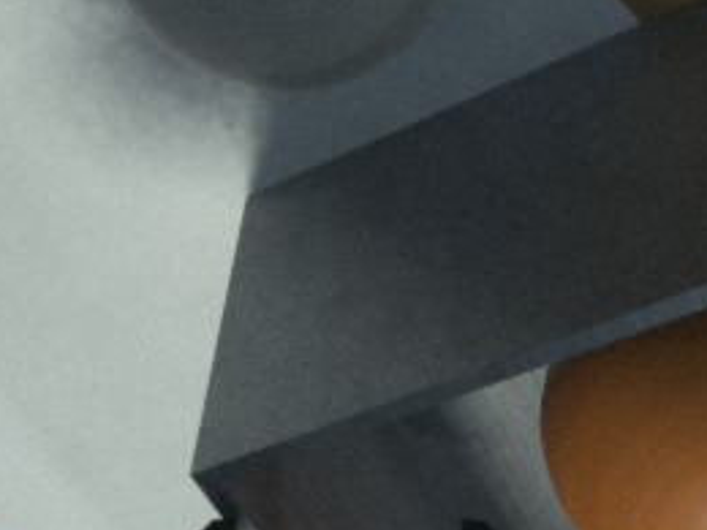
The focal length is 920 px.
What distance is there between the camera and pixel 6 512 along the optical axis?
240mm

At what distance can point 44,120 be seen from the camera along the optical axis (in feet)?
0.599

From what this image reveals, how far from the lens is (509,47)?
17.5cm

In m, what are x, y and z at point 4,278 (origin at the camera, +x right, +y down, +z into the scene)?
(-0.077, 0.003, 0.202)

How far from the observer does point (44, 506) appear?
0.783 ft

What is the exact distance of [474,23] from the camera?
0.173 meters

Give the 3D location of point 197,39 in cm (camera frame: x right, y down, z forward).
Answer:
(-2.1, -3.1, 12.3)

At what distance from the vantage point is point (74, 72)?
0.177 meters

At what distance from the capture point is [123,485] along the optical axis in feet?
0.770

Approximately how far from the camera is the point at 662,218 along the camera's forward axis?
122 mm

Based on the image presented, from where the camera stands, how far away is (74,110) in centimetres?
18.1
